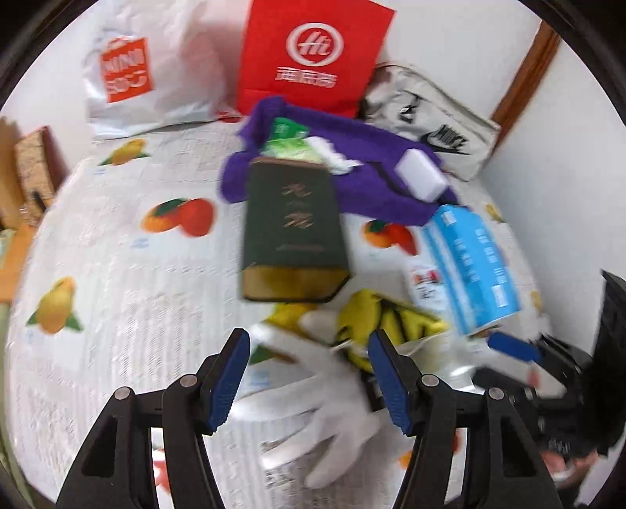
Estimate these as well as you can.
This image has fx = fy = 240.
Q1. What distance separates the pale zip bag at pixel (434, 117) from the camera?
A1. 35 centimetres

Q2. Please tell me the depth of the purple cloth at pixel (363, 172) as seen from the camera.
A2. 33 centimetres

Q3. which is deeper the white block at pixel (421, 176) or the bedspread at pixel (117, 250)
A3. The white block

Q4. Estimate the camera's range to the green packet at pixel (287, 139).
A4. 28 centimetres

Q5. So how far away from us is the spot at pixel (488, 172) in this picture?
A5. 57 centimetres

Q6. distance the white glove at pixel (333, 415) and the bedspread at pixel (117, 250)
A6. 25 centimetres

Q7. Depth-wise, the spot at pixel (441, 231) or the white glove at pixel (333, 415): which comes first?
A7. The white glove at pixel (333, 415)

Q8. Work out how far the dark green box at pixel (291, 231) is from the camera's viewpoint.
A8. 17 centimetres

